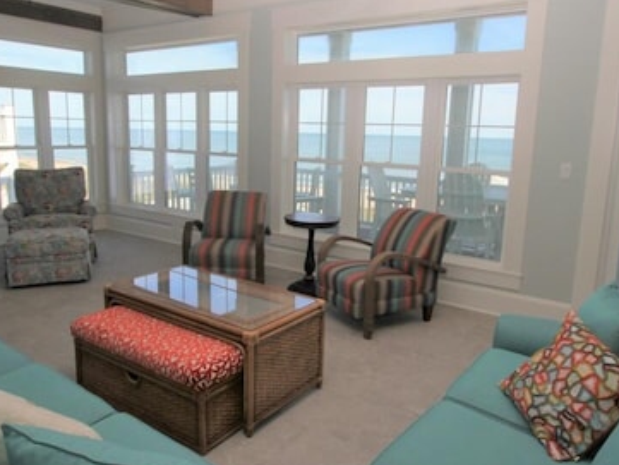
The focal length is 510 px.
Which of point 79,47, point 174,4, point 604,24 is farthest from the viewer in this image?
point 79,47

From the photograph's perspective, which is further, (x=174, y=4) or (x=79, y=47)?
(x=79, y=47)

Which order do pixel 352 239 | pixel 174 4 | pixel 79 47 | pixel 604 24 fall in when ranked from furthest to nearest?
pixel 79 47
pixel 174 4
pixel 352 239
pixel 604 24

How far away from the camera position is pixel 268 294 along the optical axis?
114 inches

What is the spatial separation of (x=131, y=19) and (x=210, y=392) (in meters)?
5.50

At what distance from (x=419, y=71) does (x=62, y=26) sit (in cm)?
455

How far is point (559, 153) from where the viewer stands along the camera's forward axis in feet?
12.1

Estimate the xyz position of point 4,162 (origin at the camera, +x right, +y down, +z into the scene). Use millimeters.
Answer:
(-3545, -819, 5864)

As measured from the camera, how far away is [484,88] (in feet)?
13.2

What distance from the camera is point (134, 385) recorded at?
235 centimetres

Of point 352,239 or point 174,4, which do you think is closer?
point 352,239

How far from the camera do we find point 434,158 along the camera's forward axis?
4.29 metres

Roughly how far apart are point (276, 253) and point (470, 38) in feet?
8.98

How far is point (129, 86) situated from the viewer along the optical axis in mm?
6454

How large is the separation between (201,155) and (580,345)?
16.2 feet

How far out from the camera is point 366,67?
4.41 meters

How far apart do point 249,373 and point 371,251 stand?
2.18 m

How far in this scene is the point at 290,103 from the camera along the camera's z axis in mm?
5029

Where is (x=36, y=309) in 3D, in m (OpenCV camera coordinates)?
(-2.09, 0.59, 3.89)

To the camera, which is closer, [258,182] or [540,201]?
[540,201]

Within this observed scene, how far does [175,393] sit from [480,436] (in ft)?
4.14

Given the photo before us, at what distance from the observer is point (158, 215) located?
6439 millimetres

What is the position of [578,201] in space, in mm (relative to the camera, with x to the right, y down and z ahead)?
(1937, -224, 3654)
